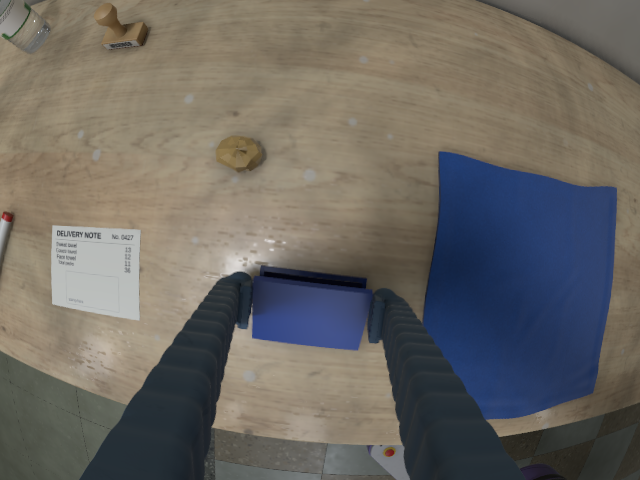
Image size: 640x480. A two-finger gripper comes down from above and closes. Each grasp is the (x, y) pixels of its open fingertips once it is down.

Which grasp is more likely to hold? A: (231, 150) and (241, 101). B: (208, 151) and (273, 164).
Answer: B

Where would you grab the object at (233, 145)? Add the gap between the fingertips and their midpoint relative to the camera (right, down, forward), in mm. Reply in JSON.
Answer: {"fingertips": [[235, 182], [245, 130]], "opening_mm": 58, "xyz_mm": [-84, -88, 328]}

